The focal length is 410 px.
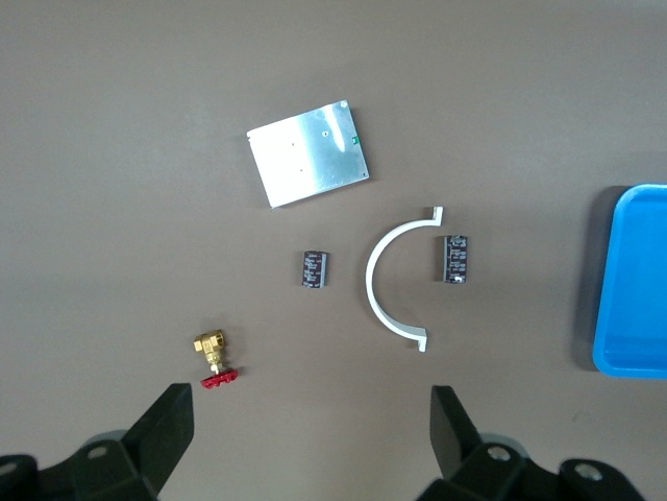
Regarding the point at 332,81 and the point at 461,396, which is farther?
the point at 461,396

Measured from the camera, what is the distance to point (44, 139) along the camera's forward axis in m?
0.543

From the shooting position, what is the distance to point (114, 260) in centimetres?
56.9

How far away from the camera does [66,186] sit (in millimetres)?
553

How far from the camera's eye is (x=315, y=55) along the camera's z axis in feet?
1.705

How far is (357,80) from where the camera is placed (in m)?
0.524

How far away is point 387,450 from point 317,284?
0.939ft

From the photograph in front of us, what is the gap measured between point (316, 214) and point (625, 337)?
0.475 metres

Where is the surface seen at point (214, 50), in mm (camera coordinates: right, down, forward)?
(-159, -265, 521)

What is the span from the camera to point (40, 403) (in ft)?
1.995

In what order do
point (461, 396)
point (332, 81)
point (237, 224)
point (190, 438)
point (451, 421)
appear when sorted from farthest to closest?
point (461, 396)
point (237, 224)
point (332, 81)
point (190, 438)
point (451, 421)

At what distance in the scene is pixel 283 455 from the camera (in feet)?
2.023

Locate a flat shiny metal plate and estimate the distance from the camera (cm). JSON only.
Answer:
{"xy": [309, 152], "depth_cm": 50.2}

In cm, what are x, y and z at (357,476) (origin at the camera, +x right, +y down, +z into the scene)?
(3.3, 34.2, 62.0)

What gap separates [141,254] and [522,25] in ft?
1.942

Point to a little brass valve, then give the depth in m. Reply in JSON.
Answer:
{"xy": [213, 357], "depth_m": 0.568}

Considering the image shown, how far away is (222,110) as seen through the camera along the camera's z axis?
53.3 cm

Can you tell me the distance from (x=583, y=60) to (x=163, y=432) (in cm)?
61.9

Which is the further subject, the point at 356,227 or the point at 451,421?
the point at 356,227
